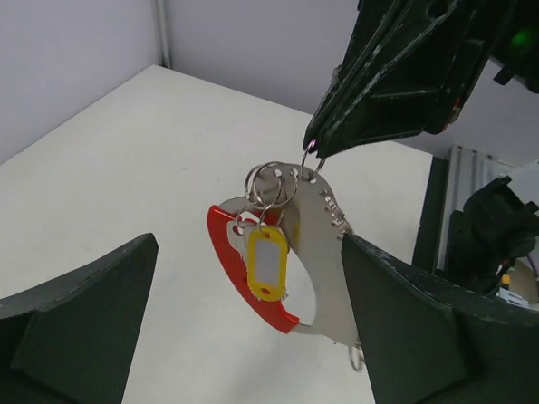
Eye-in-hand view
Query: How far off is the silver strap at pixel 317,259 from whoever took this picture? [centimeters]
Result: 18.9
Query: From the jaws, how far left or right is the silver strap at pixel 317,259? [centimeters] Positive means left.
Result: -3.7
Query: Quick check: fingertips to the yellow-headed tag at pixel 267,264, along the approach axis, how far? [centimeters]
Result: 1.7
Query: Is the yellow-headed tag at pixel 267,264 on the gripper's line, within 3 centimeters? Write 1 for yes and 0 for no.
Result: 0
